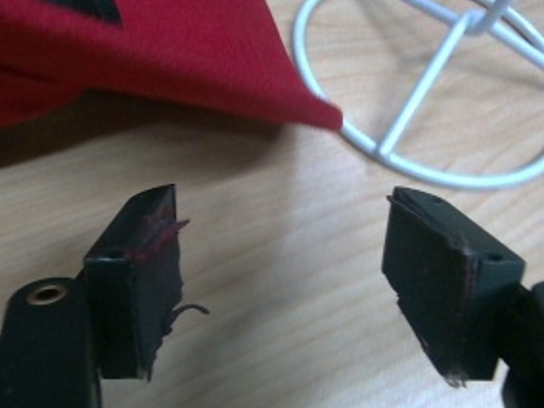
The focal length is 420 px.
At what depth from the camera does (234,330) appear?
13.2 centimetres

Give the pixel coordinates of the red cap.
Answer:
[60,56]

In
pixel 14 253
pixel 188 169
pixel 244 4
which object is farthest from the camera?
pixel 244 4

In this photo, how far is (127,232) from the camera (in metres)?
0.08

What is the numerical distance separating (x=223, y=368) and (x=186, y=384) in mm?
12

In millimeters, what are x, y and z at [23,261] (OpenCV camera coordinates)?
(-80, 19, 129)

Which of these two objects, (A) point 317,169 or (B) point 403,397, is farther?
(A) point 317,169

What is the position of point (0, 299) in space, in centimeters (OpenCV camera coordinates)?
(-8.4, 3.0, 12.2)

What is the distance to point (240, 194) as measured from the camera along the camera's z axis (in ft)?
0.51

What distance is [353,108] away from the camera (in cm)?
18.3

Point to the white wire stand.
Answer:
(453, 90)

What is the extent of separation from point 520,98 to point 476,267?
16.7 centimetres

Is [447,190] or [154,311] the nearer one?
[154,311]

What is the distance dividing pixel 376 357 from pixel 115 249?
0.323ft

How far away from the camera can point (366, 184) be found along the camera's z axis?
0.17m

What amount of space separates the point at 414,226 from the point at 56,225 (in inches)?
4.45

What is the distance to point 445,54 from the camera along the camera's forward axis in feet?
0.56

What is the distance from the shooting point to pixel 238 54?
161 millimetres

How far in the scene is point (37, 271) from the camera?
0.421 feet
